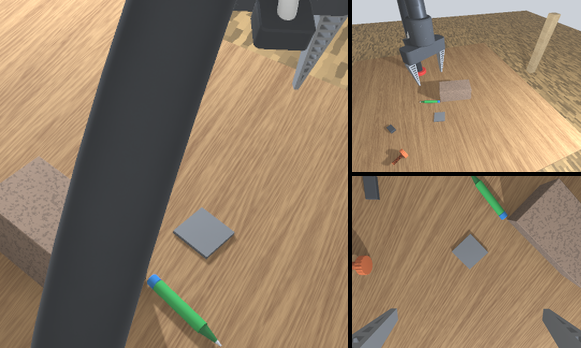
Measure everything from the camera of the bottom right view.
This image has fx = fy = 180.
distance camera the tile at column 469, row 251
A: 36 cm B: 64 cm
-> A
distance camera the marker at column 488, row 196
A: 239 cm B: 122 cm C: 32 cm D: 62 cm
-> C
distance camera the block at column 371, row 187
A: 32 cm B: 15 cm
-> A
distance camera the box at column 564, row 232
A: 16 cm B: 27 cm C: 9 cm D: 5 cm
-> B
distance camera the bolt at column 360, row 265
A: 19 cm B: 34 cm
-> B
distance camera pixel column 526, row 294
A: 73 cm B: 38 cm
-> B
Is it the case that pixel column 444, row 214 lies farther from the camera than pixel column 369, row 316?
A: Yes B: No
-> B
